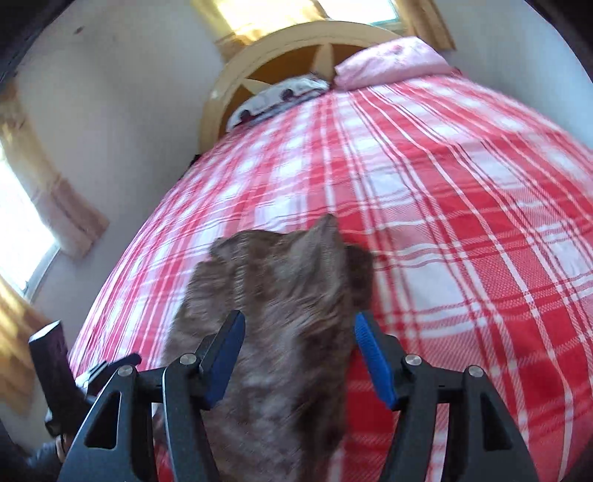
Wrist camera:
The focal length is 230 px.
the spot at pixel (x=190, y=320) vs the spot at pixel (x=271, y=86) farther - the spot at pixel (x=271, y=86)
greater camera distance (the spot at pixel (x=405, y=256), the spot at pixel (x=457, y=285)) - the spot at pixel (x=405, y=256)
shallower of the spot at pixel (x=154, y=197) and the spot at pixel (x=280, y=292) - the spot at pixel (x=280, y=292)
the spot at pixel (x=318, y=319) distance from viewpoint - 16 cm
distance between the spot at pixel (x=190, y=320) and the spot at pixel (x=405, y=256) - 23 cm
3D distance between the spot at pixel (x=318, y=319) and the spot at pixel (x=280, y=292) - 5 cm
